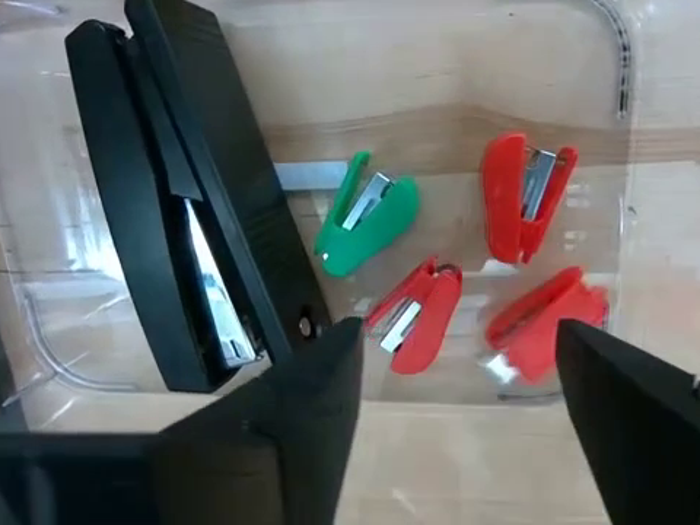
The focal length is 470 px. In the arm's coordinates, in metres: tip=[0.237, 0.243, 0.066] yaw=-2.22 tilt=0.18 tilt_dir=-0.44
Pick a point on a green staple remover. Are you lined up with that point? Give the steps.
Green staple remover: pixel (365, 219)
Going straight down, the gripper lands at: (456, 301)
Offset right in the image ≈ -0.029 m
Offset up in the image ≈ 0.027 m
Image right, in the arm's axes = (cos(yaw), sin(yaw)) = (cos(-2.22), sin(-2.22)) = (-0.605, -0.797)
Image up, in the arm's axes = (-sin(yaw), cos(yaw)) = (0.797, -0.605)
Move = offset right · image right + offset up · image up = -0.029 · (-0.605, -0.797) + 0.027 · (0.797, -0.605) = (0.039, 0.007) m
Goal = tip + move = (0.237, 0.243) + (0.039, 0.007) = (0.276, 0.250) m
Distance to move = √(0.039² + 0.007²) = 0.040 m
Lined up (within 0.02 m)? 0.040 ≥ 0.02, so no
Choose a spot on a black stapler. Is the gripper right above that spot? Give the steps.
Black stapler: pixel (169, 219)
Going straight down, the gripper lands at: (456, 301)
Offset right in the image ≈ -0.088 m
Offset up in the image ≈ 0.028 m
Image right, in the arm's axes = (cos(yaw), sin(yaw)) = (cos(-2.22), sin(-2.22)) = (-0.605, -0.797)
Image up, in the arm's axes = (-sin(yaw), cos(yaw)) = (0.797, -0.605)
Move = offset right · image right + offset up · image up = -0.088 · (-0.605, -0.797) + 0.028 · (0.797, -0.605) = (0.076, 0.053) m
Goal = tip + move = (0.237, 0.243) + (0.076, 0.053) = (0.313, 0.296) m
Distance to move = √(0.076² + 0.053²) = 0.093 m
Lined up (within 0.02 m)? 0.093 ≥ 0.02, so no
